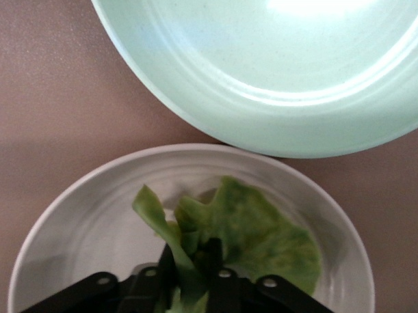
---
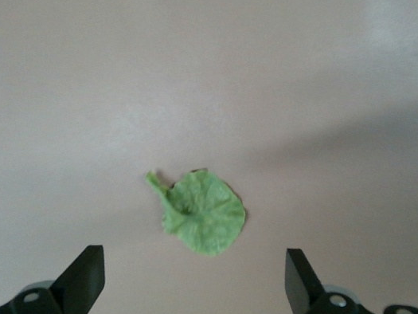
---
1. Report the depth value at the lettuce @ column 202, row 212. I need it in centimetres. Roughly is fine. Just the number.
41
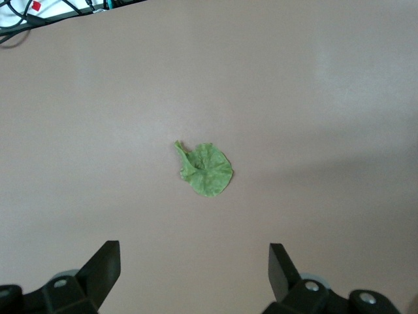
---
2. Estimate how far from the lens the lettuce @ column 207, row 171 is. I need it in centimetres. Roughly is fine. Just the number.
56
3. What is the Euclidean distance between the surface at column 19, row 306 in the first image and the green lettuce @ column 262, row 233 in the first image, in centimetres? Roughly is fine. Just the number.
13
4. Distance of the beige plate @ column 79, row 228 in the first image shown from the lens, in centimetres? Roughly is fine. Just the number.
14
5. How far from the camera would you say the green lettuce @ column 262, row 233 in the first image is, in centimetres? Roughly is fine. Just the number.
15
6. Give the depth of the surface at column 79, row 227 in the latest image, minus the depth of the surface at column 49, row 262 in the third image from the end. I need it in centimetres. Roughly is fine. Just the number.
48
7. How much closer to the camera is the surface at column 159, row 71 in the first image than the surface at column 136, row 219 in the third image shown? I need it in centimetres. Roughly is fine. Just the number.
48
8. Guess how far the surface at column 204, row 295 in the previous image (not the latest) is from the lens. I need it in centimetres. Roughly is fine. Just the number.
44
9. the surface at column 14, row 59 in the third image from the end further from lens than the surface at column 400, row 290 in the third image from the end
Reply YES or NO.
NO
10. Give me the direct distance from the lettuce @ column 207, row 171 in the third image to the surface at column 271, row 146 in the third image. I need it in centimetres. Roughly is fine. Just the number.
15
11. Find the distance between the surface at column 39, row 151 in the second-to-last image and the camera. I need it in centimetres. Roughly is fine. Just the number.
44
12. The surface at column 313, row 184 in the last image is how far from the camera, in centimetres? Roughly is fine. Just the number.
54
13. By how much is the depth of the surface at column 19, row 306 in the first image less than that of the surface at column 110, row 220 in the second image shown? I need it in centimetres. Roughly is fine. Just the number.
31
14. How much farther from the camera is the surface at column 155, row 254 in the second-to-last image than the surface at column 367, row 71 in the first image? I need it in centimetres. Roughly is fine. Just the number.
31
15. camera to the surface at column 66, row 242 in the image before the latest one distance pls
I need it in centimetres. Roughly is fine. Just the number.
46
